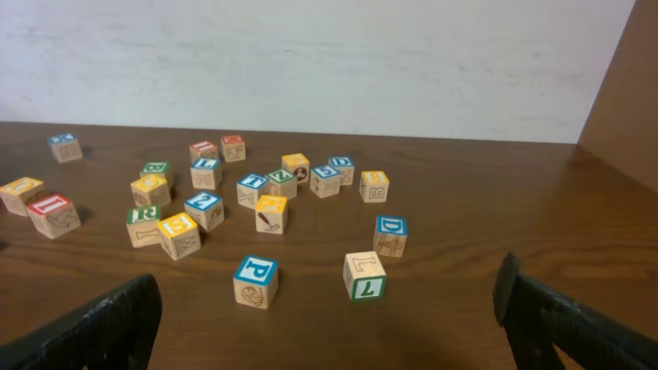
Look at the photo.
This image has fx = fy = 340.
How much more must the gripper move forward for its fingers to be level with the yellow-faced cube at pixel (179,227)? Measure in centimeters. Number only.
20.2

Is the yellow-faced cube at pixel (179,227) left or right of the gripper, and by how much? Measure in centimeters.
left 14.3

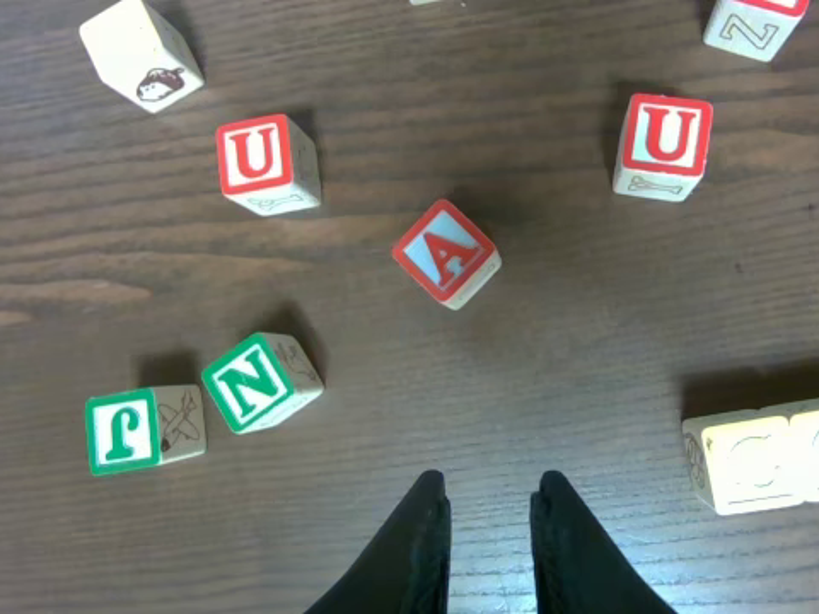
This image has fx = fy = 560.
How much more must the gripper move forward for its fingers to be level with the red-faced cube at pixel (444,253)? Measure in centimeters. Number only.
12.5

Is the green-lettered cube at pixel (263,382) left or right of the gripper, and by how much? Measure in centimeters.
left 8.3

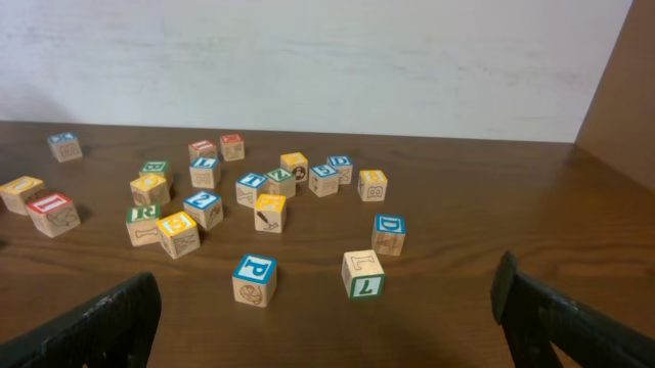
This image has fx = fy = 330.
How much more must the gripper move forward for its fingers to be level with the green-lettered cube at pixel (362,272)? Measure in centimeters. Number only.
15.7

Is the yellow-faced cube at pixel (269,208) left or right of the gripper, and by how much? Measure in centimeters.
left 6.0

